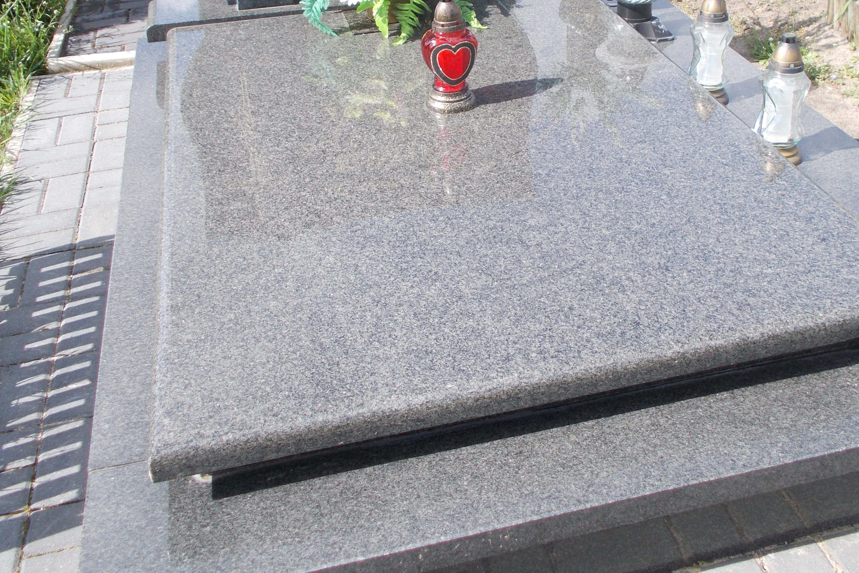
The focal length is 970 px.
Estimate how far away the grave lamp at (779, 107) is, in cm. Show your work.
Edges: (792, 33), (779, 152)
Physical size ≈ 25.9 cm
Size in pixels = √((792 − 779)² + (152 − 33)²) = 120 px
Depth = focal length × physical size ÷ size in pixels = 970 × 25.9 ÷ 120 = 209.4 cm
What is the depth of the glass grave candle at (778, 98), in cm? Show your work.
Edges: (794, 33), (780, 153)
Physical size ≈ 26.1 cm
Size in pixels = √((794 − 780)² + (153 − 33)²) = 121 px
Depth = focal length × physical size ÷ size in pixels = 970 × 26.1 ÷ 121 = 209.2 cm
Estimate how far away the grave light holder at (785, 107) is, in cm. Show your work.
Edges: (792, 33), (780, 153)
Physical size ≈ 25.9 cm
Size in pixels = √((792 − 780)² + (153 − 33)²) = 121 px
Depth = focal length × physical size ÷ size in pixels = 970 × 25.9 ÷ 121 = 207.6 cm
